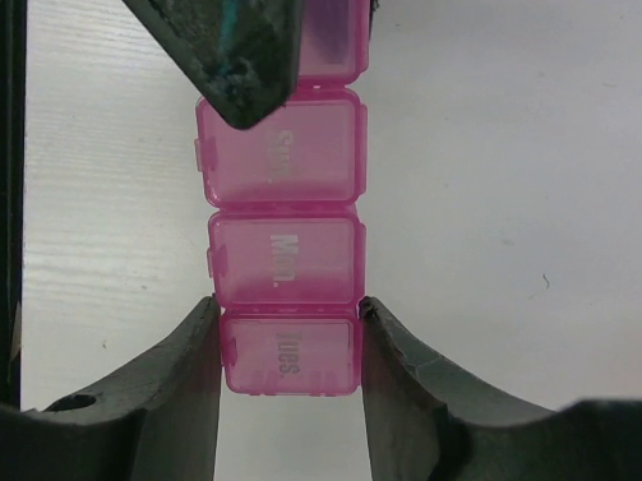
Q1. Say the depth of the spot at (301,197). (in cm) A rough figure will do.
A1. 12cm

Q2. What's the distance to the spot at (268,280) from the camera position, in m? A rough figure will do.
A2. 0.13m

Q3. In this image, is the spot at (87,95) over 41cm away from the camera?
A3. no

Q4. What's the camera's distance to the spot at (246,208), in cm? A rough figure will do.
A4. 12cm

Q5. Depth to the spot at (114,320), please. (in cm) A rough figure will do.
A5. 27cm

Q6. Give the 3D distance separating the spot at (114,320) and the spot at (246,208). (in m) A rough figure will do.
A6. 0.18m

